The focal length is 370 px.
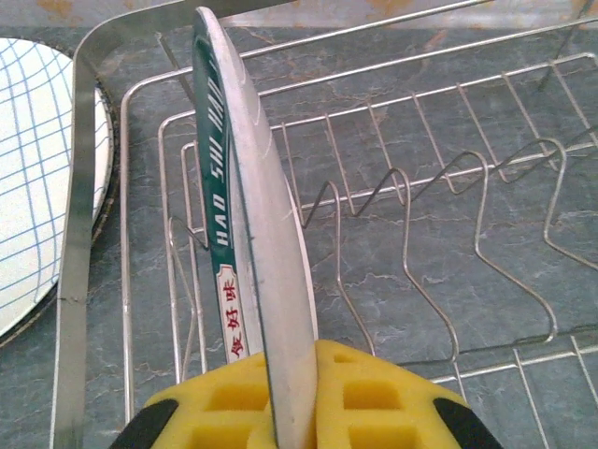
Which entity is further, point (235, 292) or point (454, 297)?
point (454, 297)

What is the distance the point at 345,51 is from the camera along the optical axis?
290mm

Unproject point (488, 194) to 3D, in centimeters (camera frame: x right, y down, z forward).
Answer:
(12.3, -1.8, 24.0)

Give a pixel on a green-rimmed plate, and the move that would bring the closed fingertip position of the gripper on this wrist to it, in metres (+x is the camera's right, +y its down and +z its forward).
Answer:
(252, 234), offset (-0.008, -0.033, -0.035)

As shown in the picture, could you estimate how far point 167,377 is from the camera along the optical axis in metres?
0.225

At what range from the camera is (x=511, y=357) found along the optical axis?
208 mm

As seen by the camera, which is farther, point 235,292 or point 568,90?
point 568,90

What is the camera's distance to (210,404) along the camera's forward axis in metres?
0.064

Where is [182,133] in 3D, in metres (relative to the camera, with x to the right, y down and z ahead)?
(-0.093, -0.068, 0.282)

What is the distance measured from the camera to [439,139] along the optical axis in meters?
0.256

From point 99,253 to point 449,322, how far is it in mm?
238

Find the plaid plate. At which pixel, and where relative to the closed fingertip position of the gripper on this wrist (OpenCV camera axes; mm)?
(37, 187), offset (-183, -59, 156)

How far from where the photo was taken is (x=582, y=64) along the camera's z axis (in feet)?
0.864

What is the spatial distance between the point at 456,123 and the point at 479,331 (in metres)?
0.142

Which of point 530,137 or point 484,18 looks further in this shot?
point 484,18

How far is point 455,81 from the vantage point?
27.0 centimetres

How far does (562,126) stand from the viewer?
0.249m

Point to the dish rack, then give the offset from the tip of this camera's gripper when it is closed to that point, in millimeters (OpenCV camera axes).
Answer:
[439,215], offset (89, -39, 146)

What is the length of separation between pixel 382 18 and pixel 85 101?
23.0 cm

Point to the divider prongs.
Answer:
(486, 187)
